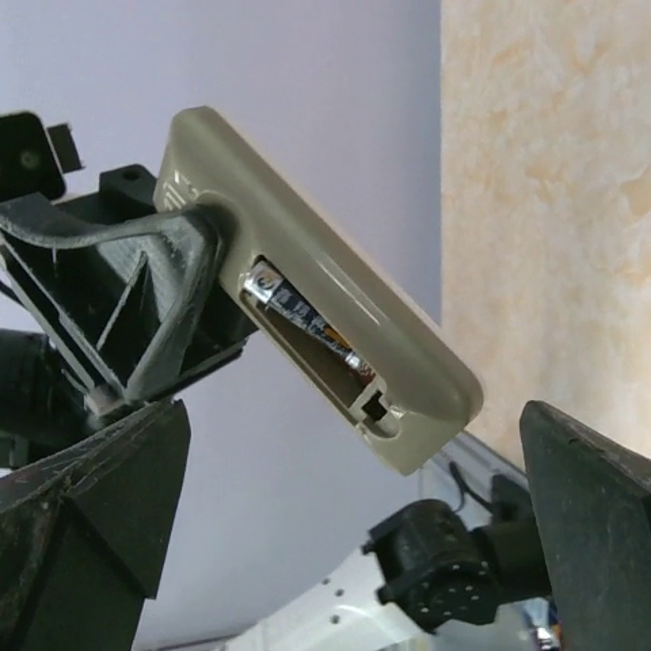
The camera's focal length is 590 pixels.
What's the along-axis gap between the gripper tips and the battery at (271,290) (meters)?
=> approximately 0.042 m
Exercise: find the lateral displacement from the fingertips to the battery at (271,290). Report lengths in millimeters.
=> left by 24 mm
